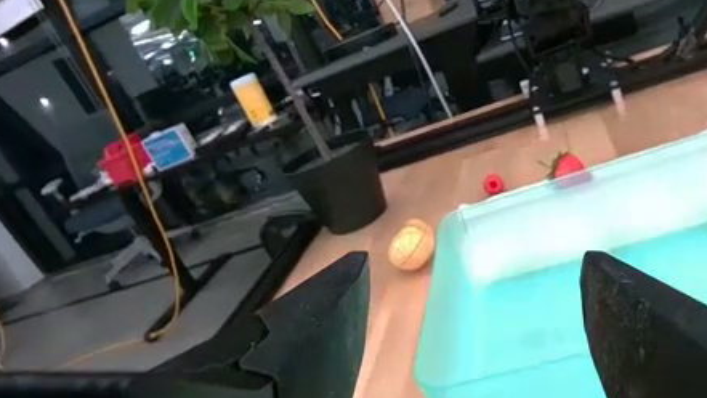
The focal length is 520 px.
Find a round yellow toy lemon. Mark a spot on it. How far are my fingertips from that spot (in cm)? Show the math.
Where the fingertips would meet: pixel (479, 276), depth ≈ 11.0 cm
Round yellow toy lemon: pixel (411, 251), depth ≈ 48.3 cm
Forward = object depth − fingertip depth = 48.3 − 11.0 = 37.3 cm
Right of the fingertips ≈ -2.9 cm
Down from the fingertips ≈ 4.2 cm
Distance = √(forward² + right² + down²) = √(37.3² + (-2.9)² + 4.2²) = 37.6 cm
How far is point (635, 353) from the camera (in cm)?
8.1
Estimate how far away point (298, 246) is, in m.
0.646
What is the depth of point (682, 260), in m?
0.359
